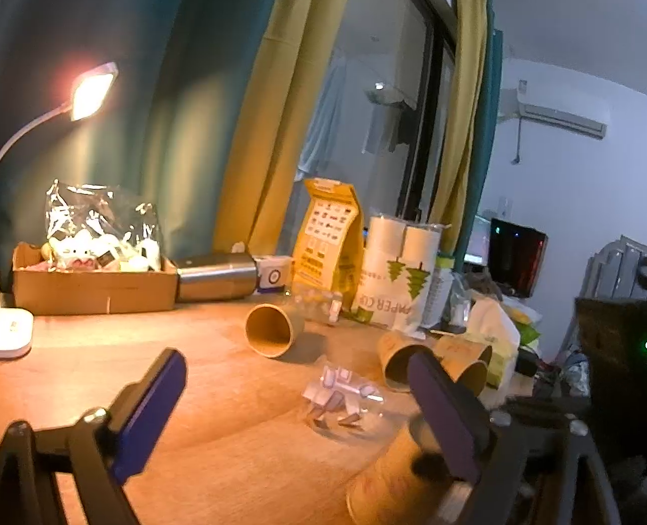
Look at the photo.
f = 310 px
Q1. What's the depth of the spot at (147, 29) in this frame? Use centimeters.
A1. It's 35.4 cm away.

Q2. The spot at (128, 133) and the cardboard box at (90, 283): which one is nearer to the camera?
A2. The cardboard box at (90, 283).

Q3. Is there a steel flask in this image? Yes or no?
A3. yes

